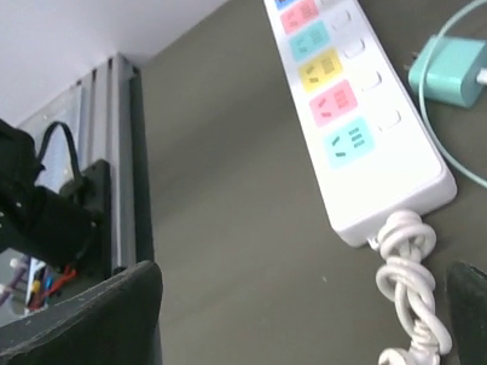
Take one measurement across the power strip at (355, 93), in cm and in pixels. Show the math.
True size ≈ 7.6 cm
Endpoints: (301, 123), (394, 73)
Size in the image = √((394 − 301)² + (123 − 73)²) = 106 px
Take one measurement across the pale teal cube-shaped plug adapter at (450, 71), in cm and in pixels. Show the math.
True size ≈ 4.4 cm
Endpoints: (444, 102), (458, 38)
Size in the image = √((458 − 444)² + (102 − 38)²) = 66 px
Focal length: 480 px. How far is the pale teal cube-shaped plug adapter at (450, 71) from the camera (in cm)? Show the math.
Depth = focal length × true size ÷ size in the image = 480 × 4.4 ÷ 66 = 32.0 cm
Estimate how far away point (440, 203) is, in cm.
29.2
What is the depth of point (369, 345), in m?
0.279
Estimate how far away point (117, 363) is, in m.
0.114
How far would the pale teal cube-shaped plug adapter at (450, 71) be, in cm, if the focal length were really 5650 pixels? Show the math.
Depth = focal length × true size ÷ size in the image = 5650 × 4.4 ÷ 66 = 376.7 cm
